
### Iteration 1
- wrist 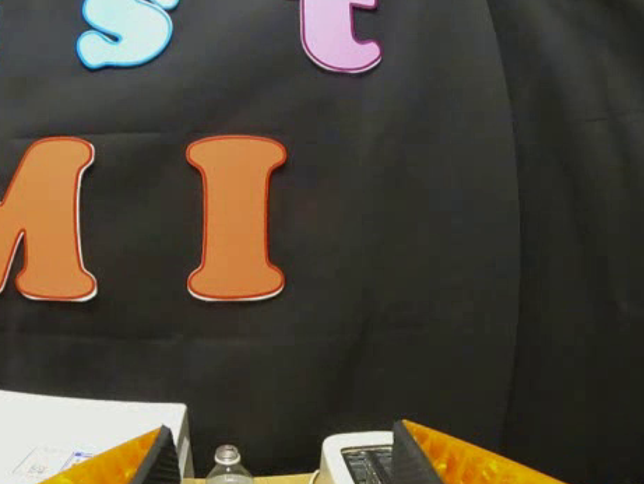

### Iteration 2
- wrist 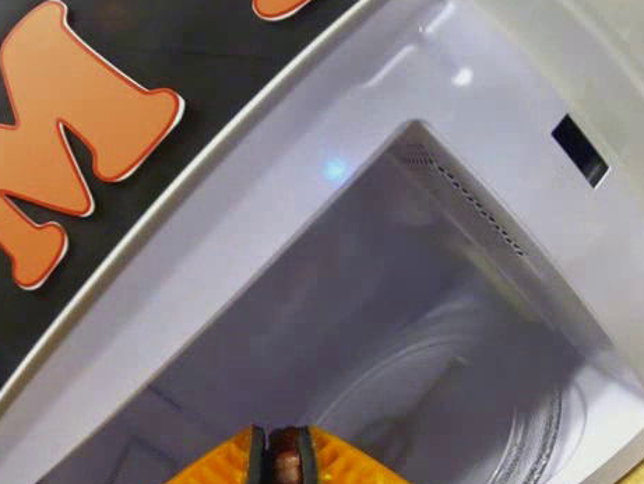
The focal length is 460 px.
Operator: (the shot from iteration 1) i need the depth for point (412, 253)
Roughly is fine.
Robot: Depth: 839 mm.
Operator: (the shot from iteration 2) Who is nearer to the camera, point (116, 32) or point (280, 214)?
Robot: Point (280, 214) is closer to the camera.
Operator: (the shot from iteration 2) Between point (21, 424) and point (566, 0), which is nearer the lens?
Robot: Point (566, 0).
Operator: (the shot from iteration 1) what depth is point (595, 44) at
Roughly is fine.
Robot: I'd say 712 mm.
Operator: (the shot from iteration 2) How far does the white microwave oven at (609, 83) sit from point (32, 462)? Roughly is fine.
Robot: Somewhere around 216 mm.
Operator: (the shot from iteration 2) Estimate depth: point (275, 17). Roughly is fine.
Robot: That's 517 mm.
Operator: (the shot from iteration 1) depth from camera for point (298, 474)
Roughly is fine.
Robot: Somewhere near 785 mm.
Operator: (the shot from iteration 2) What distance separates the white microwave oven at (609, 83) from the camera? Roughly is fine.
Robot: 84 mm or so.
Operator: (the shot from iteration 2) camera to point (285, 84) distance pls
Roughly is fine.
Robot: Maybe 97 mm.
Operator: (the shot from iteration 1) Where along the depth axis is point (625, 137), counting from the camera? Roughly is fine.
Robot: I'd say 683 mm.
